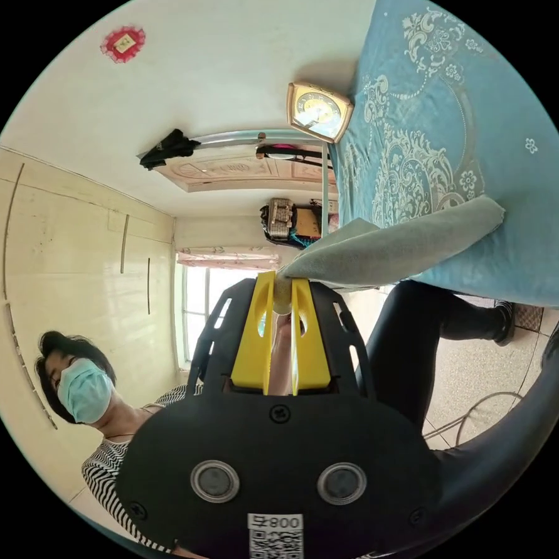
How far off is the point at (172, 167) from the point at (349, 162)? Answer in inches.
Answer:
roughly 65.2 inches
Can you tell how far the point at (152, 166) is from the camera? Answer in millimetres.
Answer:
1151 millimetres or so.
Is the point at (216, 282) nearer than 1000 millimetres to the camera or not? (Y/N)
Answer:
N
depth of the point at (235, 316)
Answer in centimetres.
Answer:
Estimated at 8.3 centimetres.
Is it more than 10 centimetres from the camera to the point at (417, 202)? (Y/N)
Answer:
Y
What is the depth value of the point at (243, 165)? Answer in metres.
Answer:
That's 1.410 metres.
